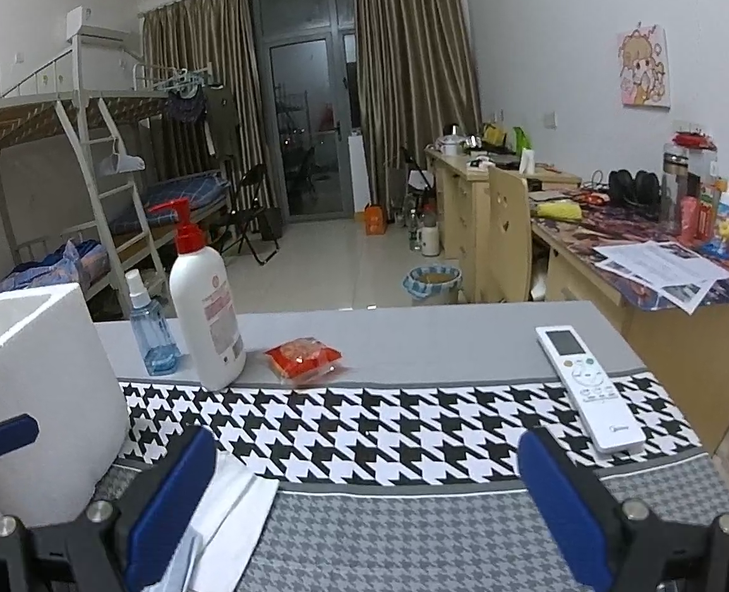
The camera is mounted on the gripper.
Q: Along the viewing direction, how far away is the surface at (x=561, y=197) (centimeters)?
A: Around 109.9 cm.
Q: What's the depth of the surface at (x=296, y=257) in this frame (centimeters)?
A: Around 305.1 cm.
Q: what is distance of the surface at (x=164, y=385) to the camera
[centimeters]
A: Around 39.9 cm.
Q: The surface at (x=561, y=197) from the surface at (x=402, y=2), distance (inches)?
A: Around 123.0 in.
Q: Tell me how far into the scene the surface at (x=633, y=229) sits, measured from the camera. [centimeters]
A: Around 80.8 cm.
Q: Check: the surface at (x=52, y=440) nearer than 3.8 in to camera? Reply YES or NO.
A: NO.
